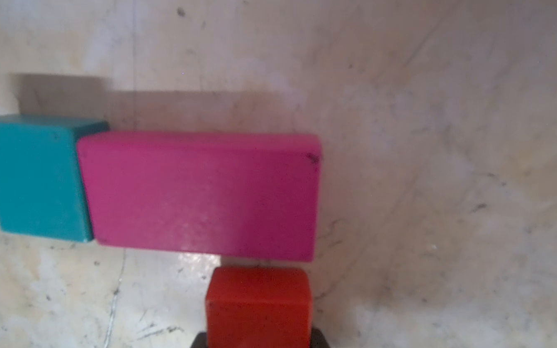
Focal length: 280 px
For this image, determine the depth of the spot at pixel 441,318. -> 9.1 cm.
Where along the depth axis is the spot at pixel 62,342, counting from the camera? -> 10.3 cm.
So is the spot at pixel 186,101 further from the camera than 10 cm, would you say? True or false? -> False.
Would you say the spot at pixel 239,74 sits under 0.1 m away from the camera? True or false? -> True.
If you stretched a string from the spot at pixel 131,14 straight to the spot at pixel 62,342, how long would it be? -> 11.9 cm.
